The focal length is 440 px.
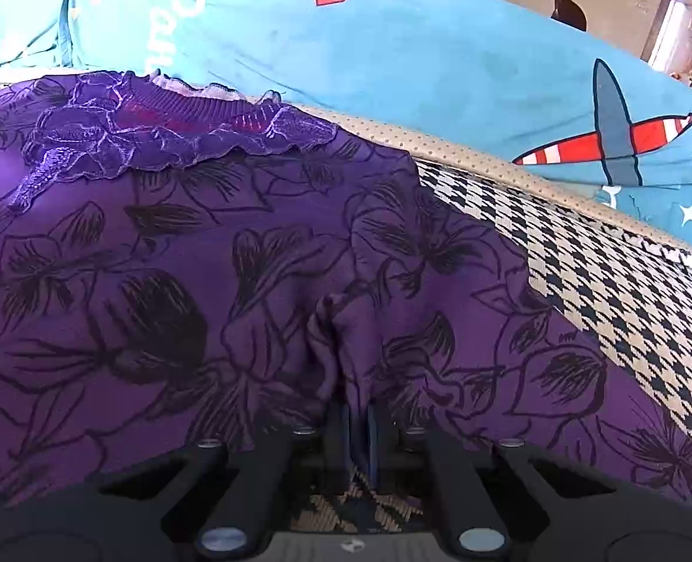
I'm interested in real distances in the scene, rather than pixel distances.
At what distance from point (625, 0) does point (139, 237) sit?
4.013 metres

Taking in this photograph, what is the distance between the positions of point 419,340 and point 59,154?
0.854 ft

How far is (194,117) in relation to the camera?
0.322m

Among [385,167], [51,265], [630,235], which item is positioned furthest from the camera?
[630,235]

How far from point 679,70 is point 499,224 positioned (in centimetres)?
452.5

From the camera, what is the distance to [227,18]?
1.227 ft

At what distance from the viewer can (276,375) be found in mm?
158

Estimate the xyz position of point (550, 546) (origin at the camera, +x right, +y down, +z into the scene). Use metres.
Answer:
(0.028, 0.036, 0.048)

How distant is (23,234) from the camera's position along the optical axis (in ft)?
0.677

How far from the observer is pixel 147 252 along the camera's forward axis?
20.9 cm

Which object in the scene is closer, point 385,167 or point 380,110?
point 385,167

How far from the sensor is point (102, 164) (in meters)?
0.248

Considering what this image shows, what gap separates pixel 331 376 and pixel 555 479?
0.320ft

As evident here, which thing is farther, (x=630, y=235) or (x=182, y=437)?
(x=630, y=235)

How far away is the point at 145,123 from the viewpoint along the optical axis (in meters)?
0.303

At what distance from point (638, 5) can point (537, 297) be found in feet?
12.869

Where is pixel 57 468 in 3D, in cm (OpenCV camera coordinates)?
(-9.9, 6.2, 11.6)

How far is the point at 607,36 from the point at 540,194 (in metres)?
3.643

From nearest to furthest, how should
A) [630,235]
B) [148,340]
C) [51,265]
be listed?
1. [148,340]
2. [51,265]
3. [630,235]

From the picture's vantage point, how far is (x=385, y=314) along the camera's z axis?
184 millimetres

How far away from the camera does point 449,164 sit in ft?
1.181

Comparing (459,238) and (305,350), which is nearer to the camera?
(305,350)

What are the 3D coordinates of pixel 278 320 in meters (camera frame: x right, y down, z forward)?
(-0.028, 0.016, 0.177)
